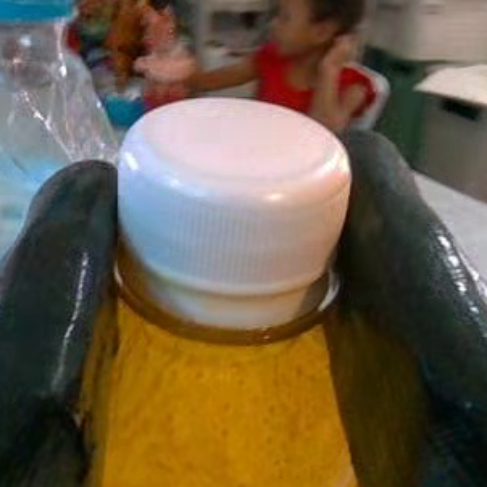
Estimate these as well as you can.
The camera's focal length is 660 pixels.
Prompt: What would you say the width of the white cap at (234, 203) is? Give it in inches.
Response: 1.1

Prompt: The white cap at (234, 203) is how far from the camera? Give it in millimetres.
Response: 71

